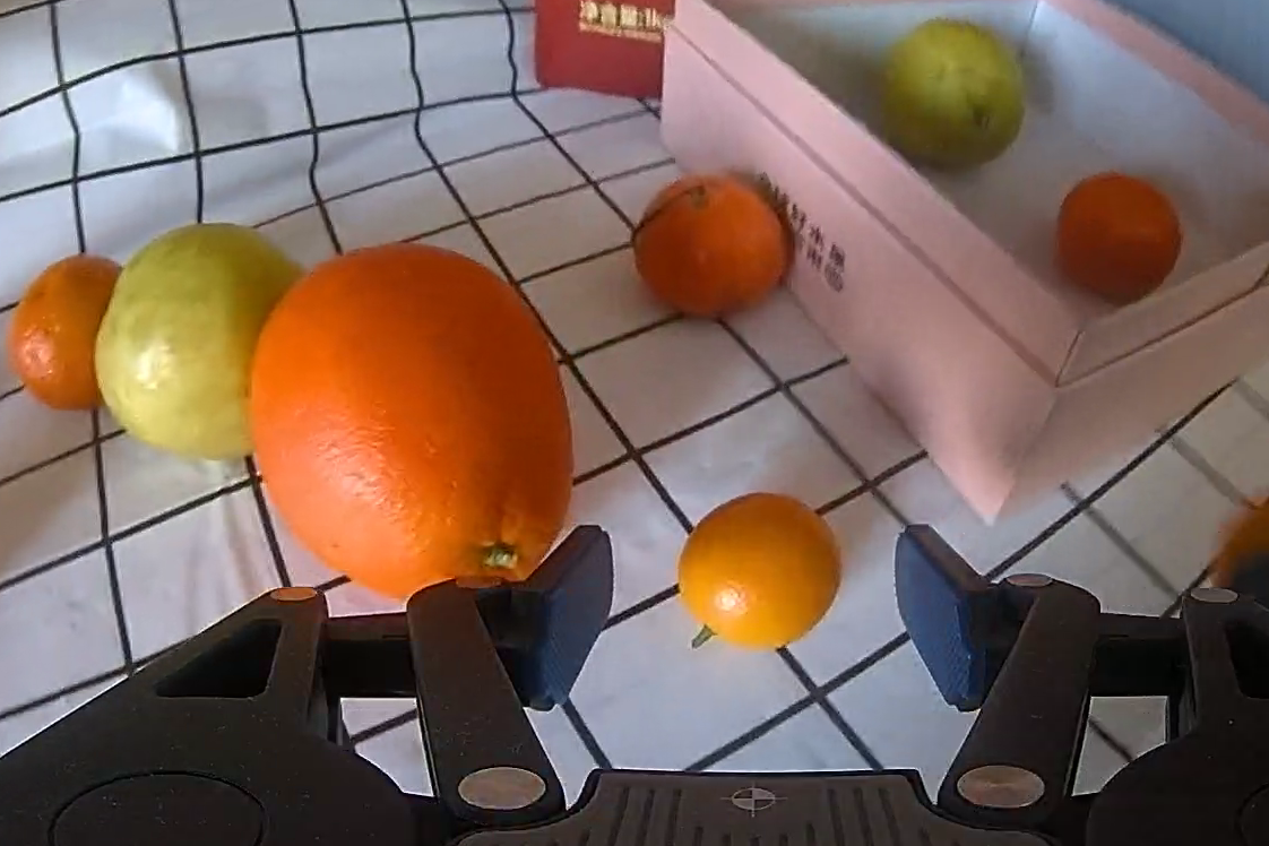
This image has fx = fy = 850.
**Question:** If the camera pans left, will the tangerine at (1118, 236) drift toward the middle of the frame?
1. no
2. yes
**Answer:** 1

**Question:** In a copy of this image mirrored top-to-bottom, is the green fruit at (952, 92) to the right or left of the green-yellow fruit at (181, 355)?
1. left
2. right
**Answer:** 2

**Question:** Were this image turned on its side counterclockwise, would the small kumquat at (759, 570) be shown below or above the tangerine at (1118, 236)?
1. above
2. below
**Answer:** 2

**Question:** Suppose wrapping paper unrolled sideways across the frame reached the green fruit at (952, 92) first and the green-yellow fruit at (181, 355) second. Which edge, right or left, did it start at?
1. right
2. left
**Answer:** 1

